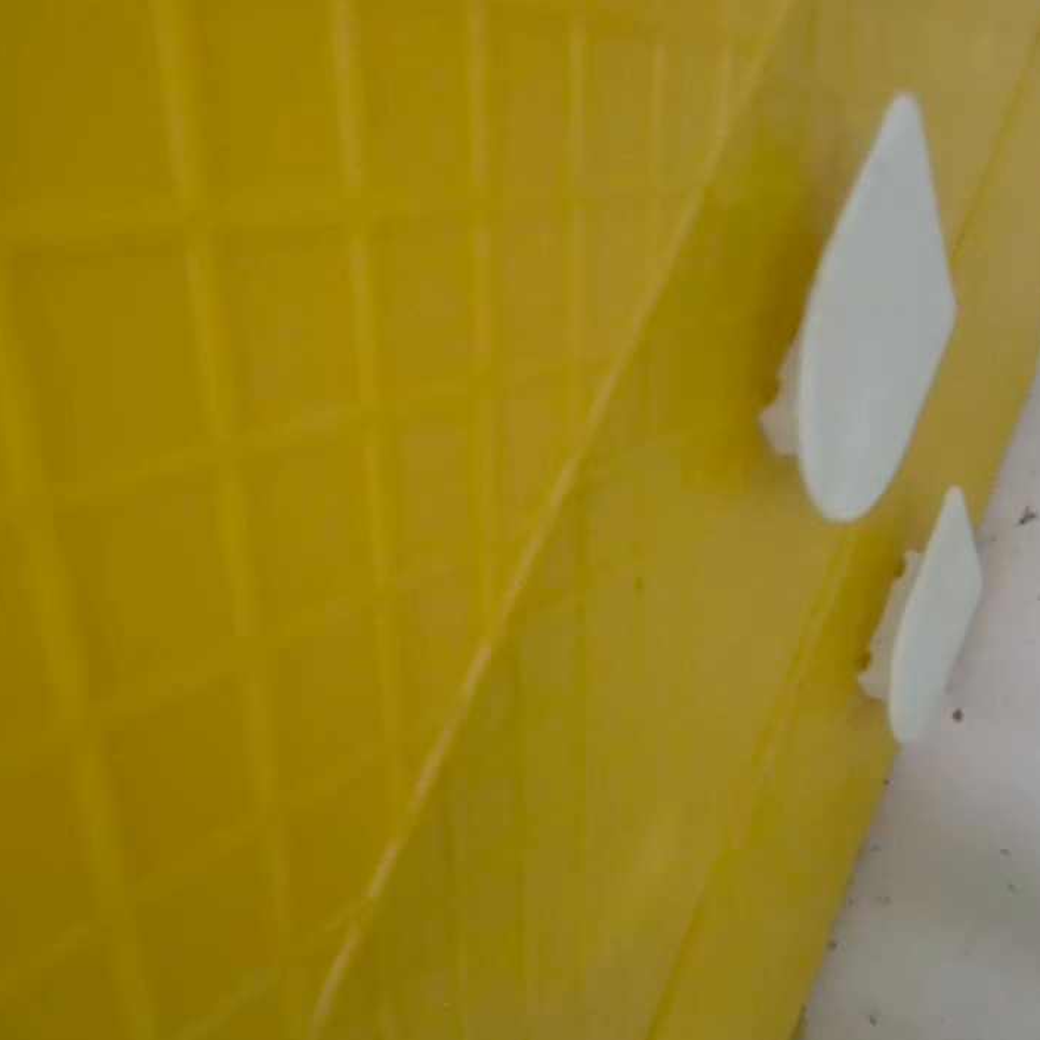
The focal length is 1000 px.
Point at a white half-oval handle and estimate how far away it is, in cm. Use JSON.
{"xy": [885, 298], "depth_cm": 10.9}
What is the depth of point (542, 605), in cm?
7.8
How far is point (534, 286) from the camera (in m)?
0.066
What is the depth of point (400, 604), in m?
0.063
